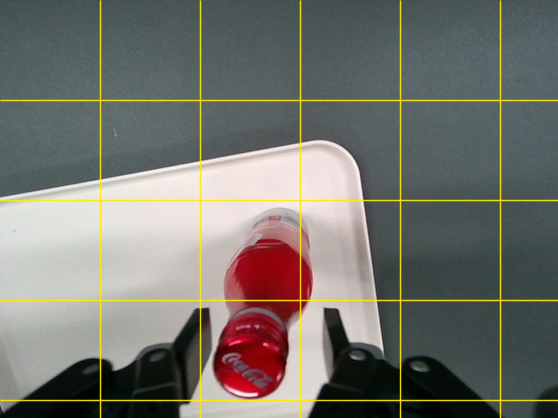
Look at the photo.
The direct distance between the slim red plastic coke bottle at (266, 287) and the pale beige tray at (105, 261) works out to 22cm.
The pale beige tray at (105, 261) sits 31cm from the camera.
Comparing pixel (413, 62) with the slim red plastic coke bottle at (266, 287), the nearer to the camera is the slim red plastic coke bottle at (266, 287).
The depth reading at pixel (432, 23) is 27cm.
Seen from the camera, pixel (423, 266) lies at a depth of 31cm.
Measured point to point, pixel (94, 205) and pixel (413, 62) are 31cm apart.
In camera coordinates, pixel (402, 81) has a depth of 28cm.
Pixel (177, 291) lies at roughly 31cm from the camera.
